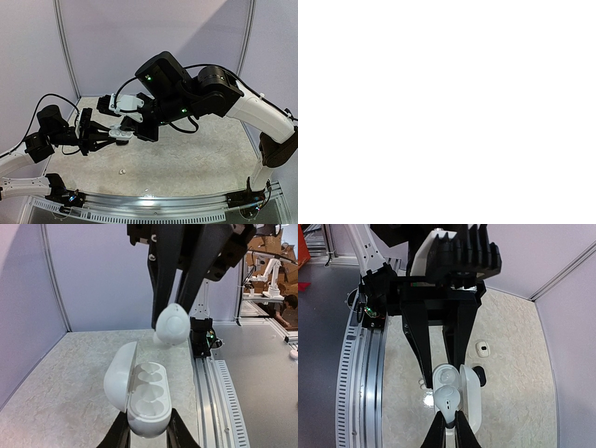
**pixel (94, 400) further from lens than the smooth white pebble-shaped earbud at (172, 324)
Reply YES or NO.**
YES

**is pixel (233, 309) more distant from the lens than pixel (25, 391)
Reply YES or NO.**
YES

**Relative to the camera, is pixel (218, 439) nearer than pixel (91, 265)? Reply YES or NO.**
YES

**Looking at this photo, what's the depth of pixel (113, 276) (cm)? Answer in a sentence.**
That's 76.7 cm.

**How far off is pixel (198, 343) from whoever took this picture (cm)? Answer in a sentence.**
That's 62.9 cm.

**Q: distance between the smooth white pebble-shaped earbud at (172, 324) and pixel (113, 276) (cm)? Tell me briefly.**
Roughly 77.7 cm.

